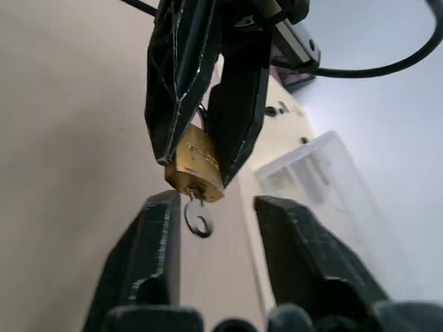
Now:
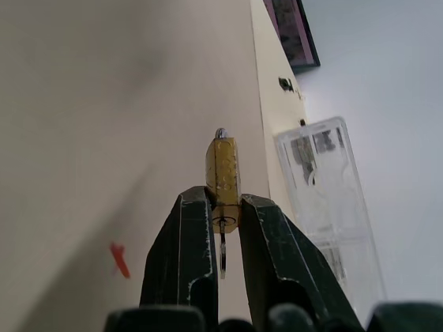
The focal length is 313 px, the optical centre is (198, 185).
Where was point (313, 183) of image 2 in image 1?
hidden
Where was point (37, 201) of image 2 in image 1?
out of view
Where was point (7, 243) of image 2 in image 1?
out of view
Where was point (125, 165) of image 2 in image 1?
[16, 292]
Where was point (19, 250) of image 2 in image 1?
out of view
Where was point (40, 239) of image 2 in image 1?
out of view
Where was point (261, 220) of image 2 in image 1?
on the gripper
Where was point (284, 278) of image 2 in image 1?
on the gripper
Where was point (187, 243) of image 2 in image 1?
on the gripper
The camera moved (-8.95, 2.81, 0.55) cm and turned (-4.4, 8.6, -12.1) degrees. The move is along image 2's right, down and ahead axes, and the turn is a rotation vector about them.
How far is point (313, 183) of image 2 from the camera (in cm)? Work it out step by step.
Match in image 1: hidden, so can't triangulate
Depth: about 41.2 cm
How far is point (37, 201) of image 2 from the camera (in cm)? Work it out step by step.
Match in image 1: out of view, so can't triangulate
Depth: about 9.5 cm
